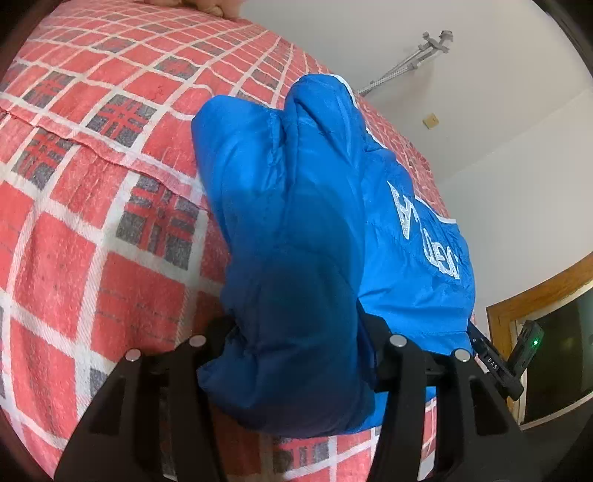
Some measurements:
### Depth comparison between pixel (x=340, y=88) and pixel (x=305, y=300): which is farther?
pixel (x=340, y=88)

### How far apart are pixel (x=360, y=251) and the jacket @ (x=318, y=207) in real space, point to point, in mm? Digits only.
31

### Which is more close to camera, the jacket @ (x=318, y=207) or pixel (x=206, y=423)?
pixel (x=206, y=423)

